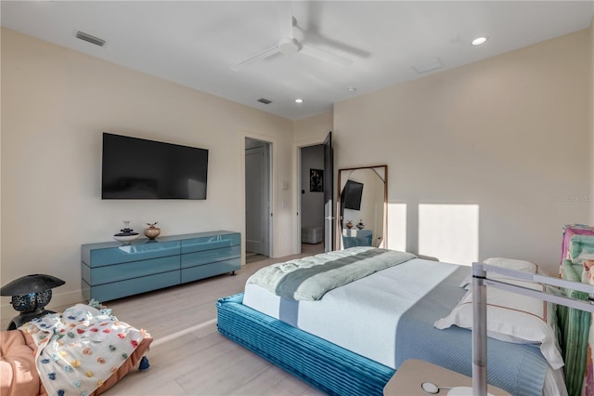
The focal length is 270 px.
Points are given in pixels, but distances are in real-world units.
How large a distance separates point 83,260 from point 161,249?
773 millimetres

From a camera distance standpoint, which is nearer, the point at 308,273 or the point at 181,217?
the point at 308,273

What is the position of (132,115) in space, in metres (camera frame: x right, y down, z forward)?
(-2.13, -1.06, 3.47)

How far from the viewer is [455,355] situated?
1231 mm

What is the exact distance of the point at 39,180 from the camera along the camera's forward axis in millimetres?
2814

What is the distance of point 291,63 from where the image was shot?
3.29m

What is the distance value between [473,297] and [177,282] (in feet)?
11.4

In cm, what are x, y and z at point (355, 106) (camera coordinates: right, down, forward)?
(94, -148, 434)

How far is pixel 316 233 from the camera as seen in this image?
22.3 ft

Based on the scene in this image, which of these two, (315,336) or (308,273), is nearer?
(315,336)

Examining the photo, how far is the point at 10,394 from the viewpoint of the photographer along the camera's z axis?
1.38 metres

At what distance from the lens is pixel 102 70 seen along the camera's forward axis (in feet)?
10.6

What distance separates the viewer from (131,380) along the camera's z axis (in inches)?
69.2

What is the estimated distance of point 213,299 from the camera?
10.3 ft

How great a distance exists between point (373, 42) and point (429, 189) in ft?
6.35

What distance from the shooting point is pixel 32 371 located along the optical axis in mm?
1511

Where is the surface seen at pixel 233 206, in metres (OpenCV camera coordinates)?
(-1.08, 0.15, 4.58)

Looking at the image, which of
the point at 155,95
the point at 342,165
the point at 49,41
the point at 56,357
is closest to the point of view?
the point at 56,357

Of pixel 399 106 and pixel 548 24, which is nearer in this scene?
pixel 548 24

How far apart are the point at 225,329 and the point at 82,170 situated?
250 centimetres

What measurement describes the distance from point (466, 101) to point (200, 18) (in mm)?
3112

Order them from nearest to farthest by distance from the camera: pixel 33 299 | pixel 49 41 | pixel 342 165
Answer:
pixel 33 299, pixel 49 41, pixel 342 165

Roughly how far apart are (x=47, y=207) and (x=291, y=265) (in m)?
2.71
